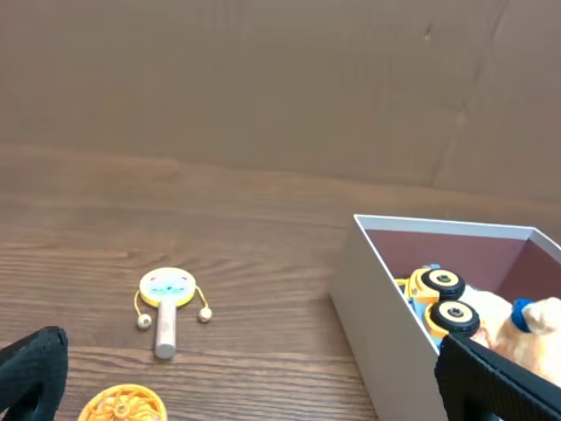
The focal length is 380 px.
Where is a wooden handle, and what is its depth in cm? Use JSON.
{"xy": [166, 309], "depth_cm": 31.2}
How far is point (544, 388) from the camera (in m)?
0.066
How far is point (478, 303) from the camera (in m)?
0.332
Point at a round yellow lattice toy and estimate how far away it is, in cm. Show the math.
Location: (127, 402)
Endpoints: (88, 402), (163, 402)
Span in pixels = 163 - 88 = 75 px
Real span ≈ 4.4 cm
Depth = focal length * real span / span in pixels = 380 * 4.4 / 75 = 22.3 cm
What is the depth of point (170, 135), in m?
0.590
